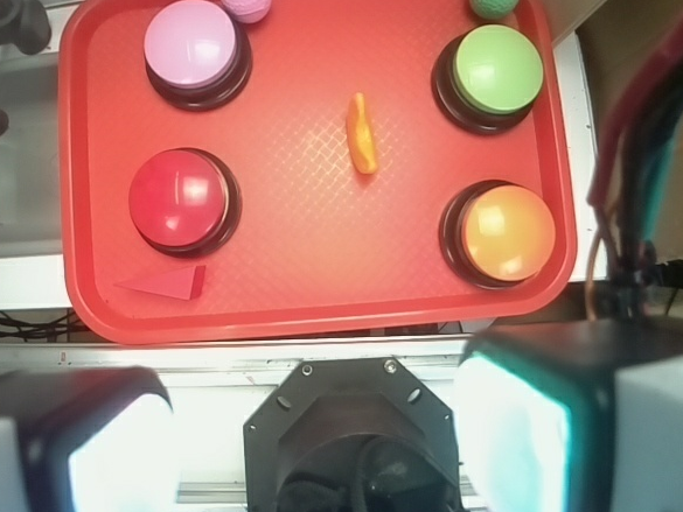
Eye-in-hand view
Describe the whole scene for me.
A red tray holds four round push buttons with dark bases, coloured pink-purple, green, red and orange. A curved orange-yellow piece and a red wedge also lie on it, with a pink and a green ball partly visible at the top. Dark gripper parts with bright glowing faces fill the lower corners, and there is a black mount between them.
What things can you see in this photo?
There is a red tray with four round buttons, a curved orange-yellow piece, a red wedge and parts of two small balls, plus some robot hardware and cables.
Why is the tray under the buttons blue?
It isn't blue; it's red.
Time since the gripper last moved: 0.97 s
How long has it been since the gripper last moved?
It has been 0.97 s since the gripper last moved.
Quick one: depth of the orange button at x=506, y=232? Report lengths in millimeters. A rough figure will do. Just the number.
275
